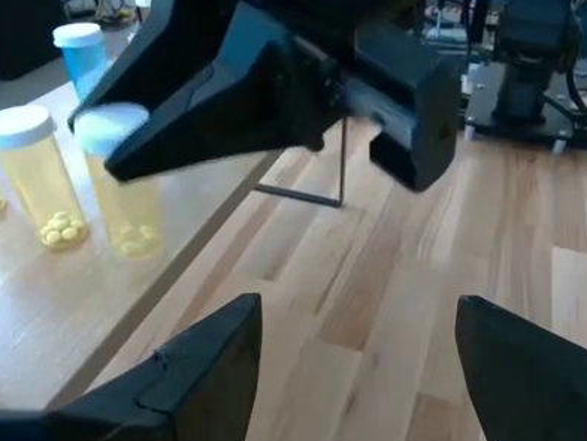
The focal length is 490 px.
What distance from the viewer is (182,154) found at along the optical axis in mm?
174

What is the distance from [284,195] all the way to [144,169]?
34.4 cm

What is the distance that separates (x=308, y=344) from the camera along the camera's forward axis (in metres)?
0.36

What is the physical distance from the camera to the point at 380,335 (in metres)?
0.36

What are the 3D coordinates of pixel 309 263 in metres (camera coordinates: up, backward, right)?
(-0.039, -0.431, 0.015)

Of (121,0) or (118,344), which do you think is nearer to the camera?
(118,344)

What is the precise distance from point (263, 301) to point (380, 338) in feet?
0.33

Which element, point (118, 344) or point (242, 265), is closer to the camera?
point (118, 344)

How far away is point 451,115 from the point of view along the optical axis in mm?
179

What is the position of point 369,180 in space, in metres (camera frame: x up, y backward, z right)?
(0.044, -0.532, 0.085)

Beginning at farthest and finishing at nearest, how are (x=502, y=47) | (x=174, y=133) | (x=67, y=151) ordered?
(x=502, y=47) > (x=67, y=151) > (x=174, y=133)

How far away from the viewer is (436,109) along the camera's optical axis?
0.17 metres

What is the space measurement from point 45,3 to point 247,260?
3240 millimetres

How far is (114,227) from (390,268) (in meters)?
0.26

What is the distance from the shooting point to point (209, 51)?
21.1cm

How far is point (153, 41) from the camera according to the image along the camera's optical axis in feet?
0.64

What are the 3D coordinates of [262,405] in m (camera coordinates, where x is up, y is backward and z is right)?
(-0.124, -0.322, -0.021)

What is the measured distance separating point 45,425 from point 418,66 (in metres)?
0.16

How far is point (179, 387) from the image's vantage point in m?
0.07

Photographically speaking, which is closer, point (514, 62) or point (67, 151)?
point (67, 151)

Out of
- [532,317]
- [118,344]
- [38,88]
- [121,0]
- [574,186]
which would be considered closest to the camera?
[118,344]

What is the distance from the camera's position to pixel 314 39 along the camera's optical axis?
0.17 m

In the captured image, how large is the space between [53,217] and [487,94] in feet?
1.86
